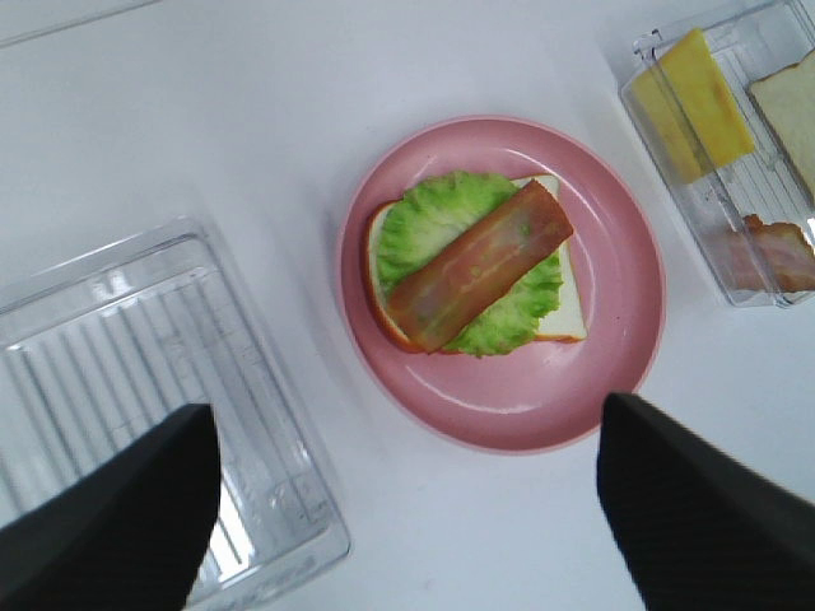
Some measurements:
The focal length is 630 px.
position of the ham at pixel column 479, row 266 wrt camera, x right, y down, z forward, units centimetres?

(4.4, -0.7, 37.4)

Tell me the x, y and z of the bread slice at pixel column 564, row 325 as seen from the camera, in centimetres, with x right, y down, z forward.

(9.9, 3.0, 39.1)

